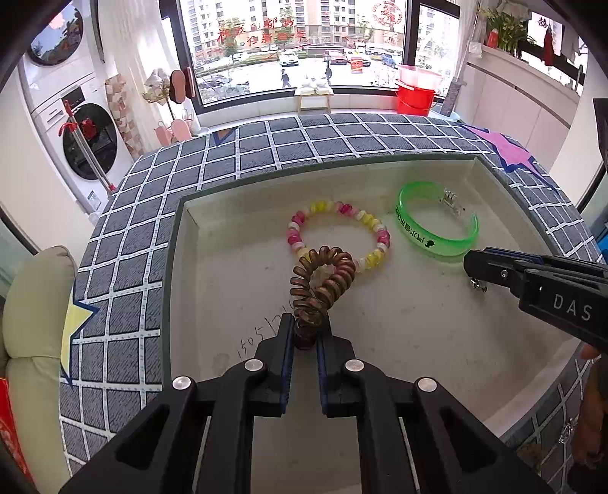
the grey checked tablecloth at (266, 152) further than 40 cm from cam
(Y/N) N
how far away is the surface at (431, 261) from the camera in this shot
(in centimetres) 15.0 cm
Depth check: is the shallow cream tray at (182, 289) in front of the red bucket at (414, 95) from the camera's point of view? (Y/N) Y
Which is nearer in depth, the surface at (121, 196) or the surface at (462, 240)? the surface at (462, 240)
At what distance from the camera does the surface at (148, 146) appear? (in centimetres) 129.7 cm
Say the depth of the surface at (193, 211). (in centimetres) 16.4 cm
please estimate depth for the surface at (307, 459)
(in centimetres) 8.9 cm
